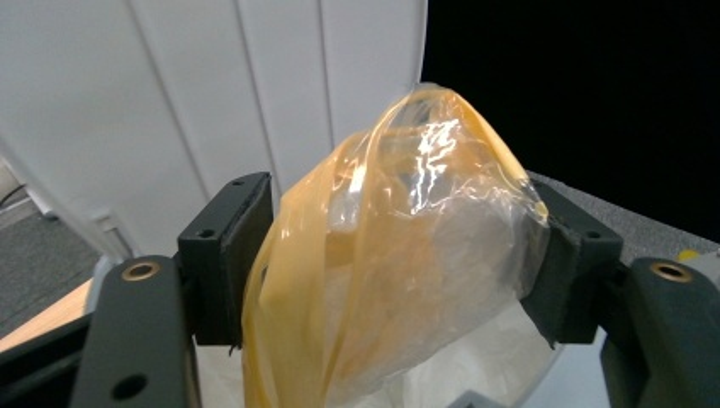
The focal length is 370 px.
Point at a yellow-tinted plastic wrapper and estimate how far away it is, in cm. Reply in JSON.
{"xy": [401, 254], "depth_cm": 8.0}
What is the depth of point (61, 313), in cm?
40.4
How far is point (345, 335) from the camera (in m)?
0.079
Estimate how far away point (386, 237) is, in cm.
7.9
